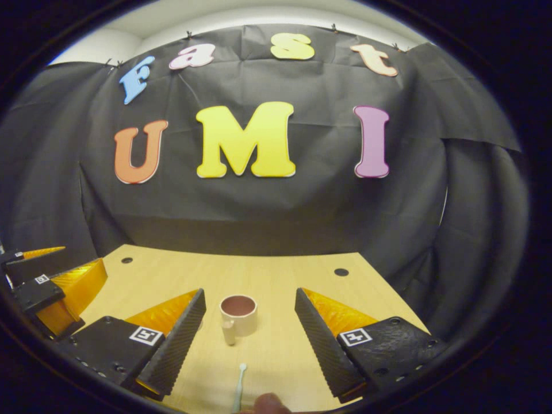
Camera distance of the spot at (165, 252)?
Answer:
65.4cm
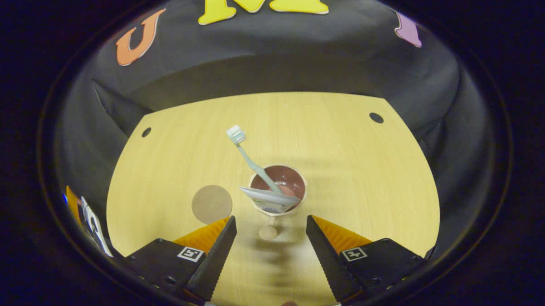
Camera distance of the spot at (359, 137)?
Answer:
34.0cm
